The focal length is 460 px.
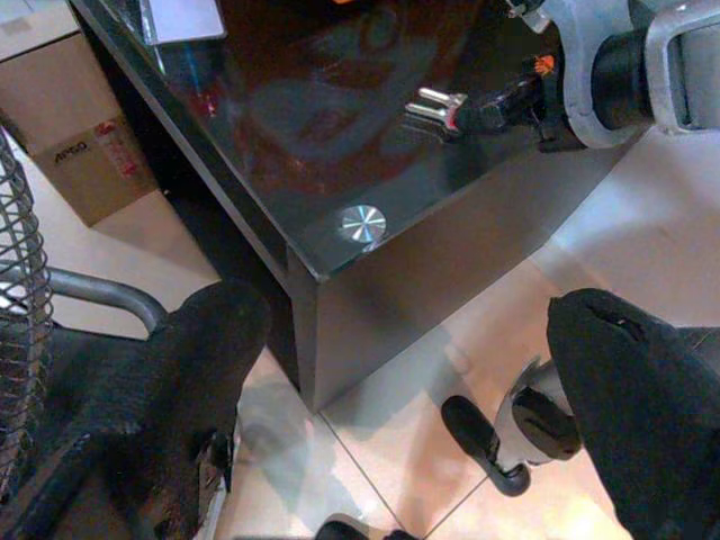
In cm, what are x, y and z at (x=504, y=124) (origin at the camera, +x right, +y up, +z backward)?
(8.3, 8.6, -26.3)

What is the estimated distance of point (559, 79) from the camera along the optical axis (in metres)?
0.227

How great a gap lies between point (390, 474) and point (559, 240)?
0.540 m

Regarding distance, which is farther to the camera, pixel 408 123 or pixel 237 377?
pixel 408 123

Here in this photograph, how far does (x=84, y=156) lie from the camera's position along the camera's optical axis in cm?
76.8

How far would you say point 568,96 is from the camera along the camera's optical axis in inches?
8.86

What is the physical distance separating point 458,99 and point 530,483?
0.609m

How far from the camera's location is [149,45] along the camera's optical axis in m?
0.365

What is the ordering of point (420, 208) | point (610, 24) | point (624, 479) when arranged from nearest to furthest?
point (624, 479) < point (610, 24) < point (420, 208)

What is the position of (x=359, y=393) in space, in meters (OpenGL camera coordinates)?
(-0.004, -0.200, -0.744)

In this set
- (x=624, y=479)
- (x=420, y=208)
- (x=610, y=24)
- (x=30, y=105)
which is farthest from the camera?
(x=30, y=105)

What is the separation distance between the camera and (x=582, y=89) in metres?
0.220

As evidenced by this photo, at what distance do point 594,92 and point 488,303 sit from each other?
625 mm

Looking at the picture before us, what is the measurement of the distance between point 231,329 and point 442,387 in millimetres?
715

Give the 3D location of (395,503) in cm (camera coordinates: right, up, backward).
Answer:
(5.1, -35.3, -68.7)

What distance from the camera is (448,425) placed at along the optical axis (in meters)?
0.719

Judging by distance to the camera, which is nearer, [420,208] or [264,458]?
[420,208]

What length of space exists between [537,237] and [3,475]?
604 millimetres

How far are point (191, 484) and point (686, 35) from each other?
23.2cm

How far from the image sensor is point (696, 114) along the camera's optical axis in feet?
0.637

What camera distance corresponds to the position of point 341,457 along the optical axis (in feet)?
2.322

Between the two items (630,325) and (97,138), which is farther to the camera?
(97,138)

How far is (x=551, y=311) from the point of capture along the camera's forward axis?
104 mm
